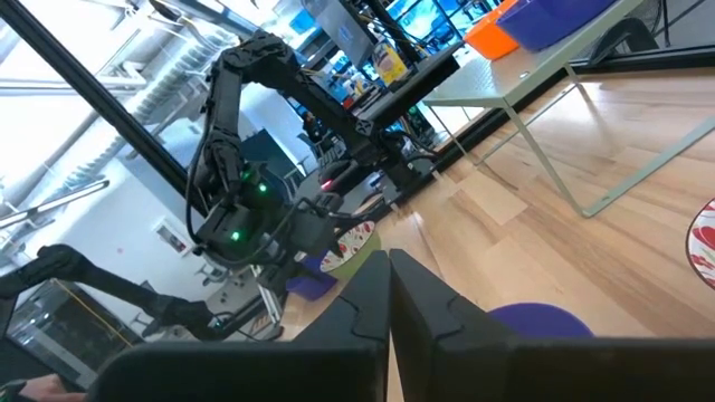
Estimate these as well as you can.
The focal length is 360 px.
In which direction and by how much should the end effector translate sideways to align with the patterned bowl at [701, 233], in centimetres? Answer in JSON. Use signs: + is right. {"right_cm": 24.8}
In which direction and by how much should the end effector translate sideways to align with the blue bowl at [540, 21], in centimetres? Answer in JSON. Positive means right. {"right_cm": 16.6}
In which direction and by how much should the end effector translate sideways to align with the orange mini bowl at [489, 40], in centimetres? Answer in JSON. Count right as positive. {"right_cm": 16.0}
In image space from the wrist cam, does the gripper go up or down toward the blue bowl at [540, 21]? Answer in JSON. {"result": "up"}
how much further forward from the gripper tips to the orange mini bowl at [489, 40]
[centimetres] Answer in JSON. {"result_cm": 40.5}
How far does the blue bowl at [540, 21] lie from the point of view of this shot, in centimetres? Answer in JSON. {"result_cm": 34.3}
